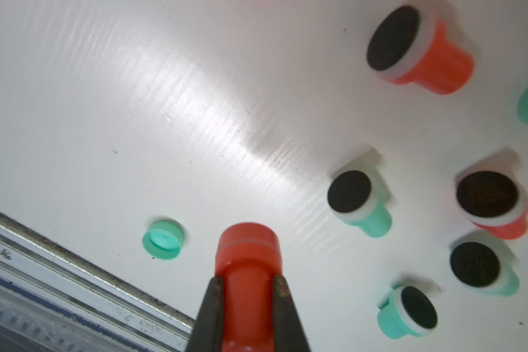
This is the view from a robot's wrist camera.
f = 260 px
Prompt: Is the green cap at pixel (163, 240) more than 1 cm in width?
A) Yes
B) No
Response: A)

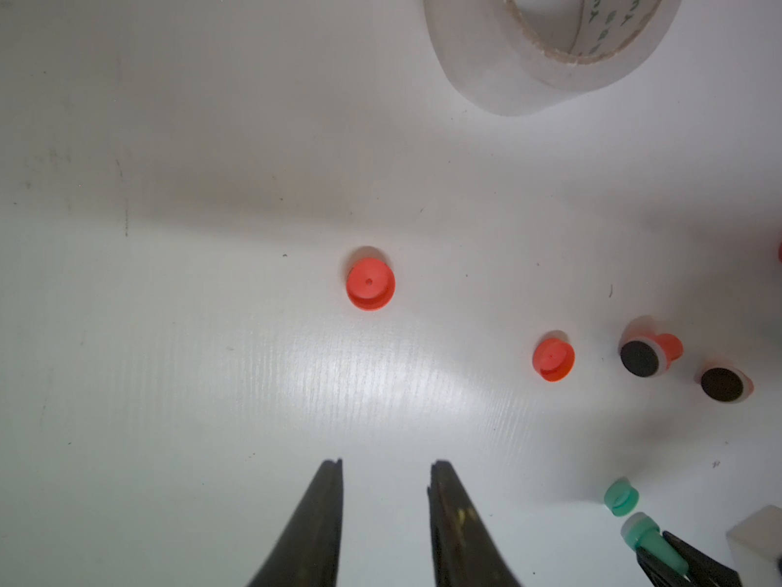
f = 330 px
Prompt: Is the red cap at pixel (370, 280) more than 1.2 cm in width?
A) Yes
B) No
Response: A)

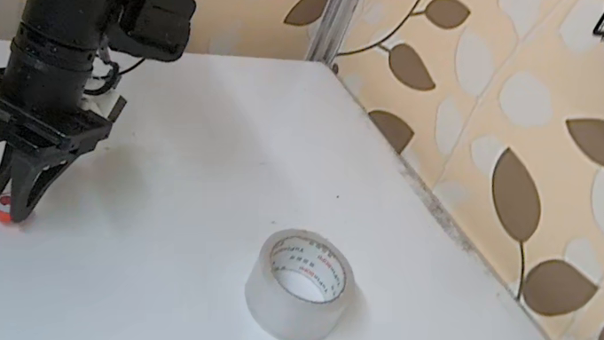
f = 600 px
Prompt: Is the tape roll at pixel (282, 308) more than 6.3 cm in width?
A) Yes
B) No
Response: A)

